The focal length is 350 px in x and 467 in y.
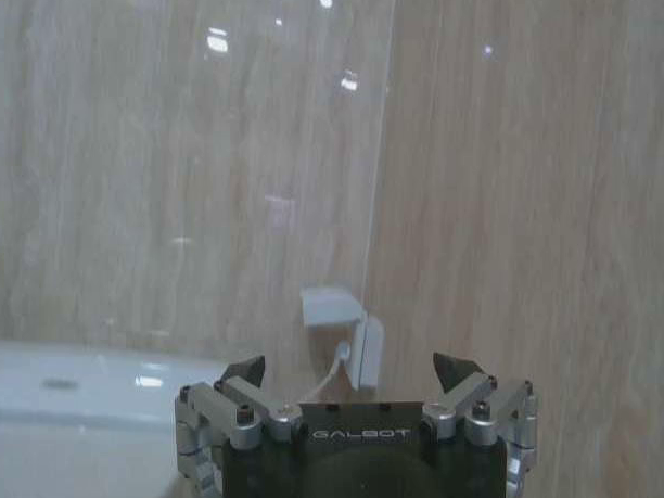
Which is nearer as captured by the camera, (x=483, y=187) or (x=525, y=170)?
(x=525, y=170)

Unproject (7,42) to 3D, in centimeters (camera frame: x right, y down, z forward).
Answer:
(-58.9, -28.0, 66.0)

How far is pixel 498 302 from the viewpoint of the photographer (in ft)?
1.147

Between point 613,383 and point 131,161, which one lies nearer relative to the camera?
point 613,383

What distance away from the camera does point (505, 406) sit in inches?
5.06

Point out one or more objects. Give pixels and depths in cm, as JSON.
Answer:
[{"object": "white socket box", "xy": [349, 323], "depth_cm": 66.3}]

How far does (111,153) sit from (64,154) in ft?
0.263

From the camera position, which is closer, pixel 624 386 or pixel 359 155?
pixel 624 386

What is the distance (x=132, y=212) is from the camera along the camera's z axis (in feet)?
2.290

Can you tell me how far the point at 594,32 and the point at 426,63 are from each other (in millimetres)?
336

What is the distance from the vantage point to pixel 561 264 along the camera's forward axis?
27.6 cm

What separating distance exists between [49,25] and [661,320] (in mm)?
927

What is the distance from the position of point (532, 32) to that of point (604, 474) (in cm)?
29.3

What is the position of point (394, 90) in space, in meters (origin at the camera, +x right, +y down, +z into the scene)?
(0.133, -0.248, 0.741)

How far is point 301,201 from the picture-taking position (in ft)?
2.446

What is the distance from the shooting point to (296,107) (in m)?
0.752

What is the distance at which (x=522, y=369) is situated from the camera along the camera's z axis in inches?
12.11

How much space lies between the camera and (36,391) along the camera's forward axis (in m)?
0.404
